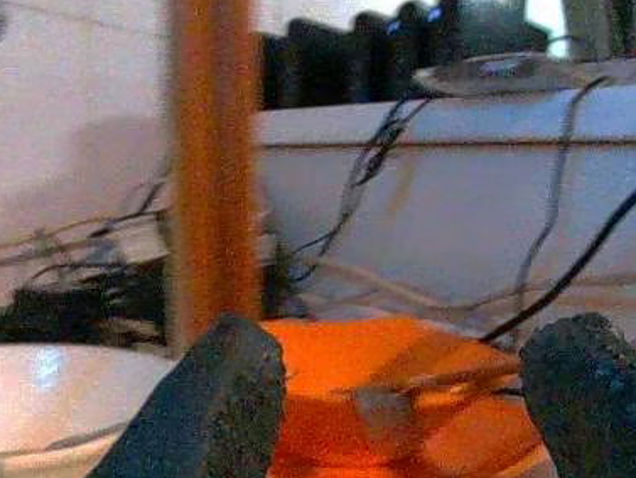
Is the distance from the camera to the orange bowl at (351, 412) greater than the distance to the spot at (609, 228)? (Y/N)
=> N.
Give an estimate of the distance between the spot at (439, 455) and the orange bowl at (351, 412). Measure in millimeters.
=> 97 mm.
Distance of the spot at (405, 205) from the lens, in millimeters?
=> 616 mm.
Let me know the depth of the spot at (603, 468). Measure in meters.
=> 0.077 m.
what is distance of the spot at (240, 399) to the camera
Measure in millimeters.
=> 80 mm.
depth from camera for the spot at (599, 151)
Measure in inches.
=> 18.6 in.
